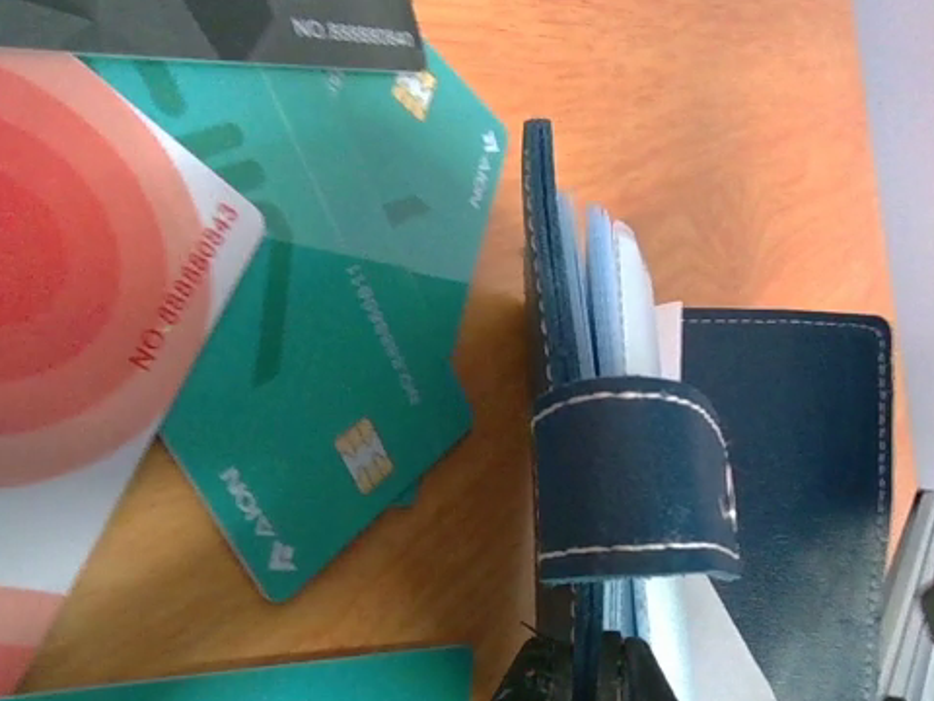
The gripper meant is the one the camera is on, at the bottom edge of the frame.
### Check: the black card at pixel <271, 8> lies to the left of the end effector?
yes

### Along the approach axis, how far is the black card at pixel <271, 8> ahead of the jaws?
60 mm

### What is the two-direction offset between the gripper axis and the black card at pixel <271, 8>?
49 mm left and 77 mm up

